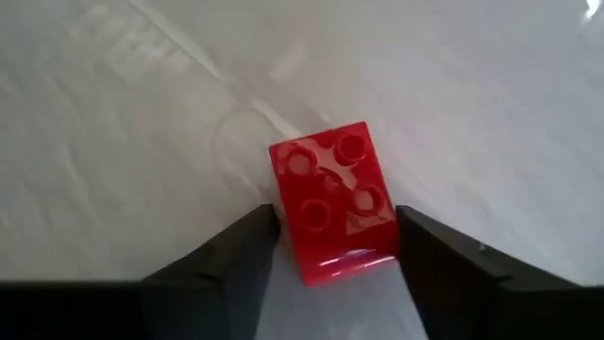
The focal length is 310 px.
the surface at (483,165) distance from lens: 11.2 centimetres
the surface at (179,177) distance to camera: 10.7 centimetres
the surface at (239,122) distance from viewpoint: 11.0 centimetres
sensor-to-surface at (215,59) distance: 11.3 centimetres
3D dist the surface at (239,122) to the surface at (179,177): 2.8 centimetres
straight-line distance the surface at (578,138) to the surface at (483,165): 4.0 centimetres
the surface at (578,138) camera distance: 11.6 centimetres
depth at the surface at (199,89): 11.1 centimetres
